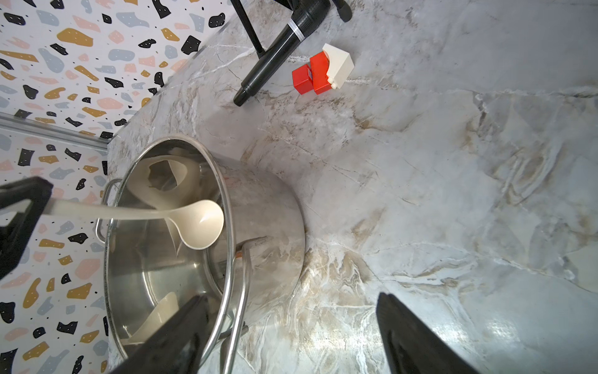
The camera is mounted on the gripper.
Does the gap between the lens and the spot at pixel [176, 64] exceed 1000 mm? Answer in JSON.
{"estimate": false}

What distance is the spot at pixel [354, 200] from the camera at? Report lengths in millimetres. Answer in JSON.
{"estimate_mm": 305}

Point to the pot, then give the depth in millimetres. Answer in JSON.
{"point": [268, 207], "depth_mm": 258}

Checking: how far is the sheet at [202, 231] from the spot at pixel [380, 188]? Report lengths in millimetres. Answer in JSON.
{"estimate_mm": null}

